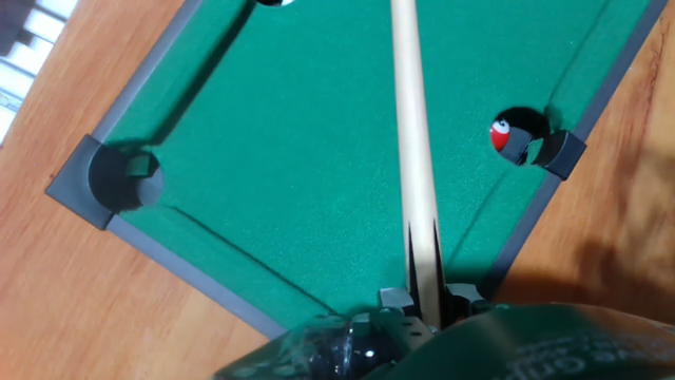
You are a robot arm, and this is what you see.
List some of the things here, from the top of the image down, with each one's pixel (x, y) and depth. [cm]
red billiard ball: [500, 130]; 30.3 cm
green mini pool table: [251, 154]; 27.7 cm

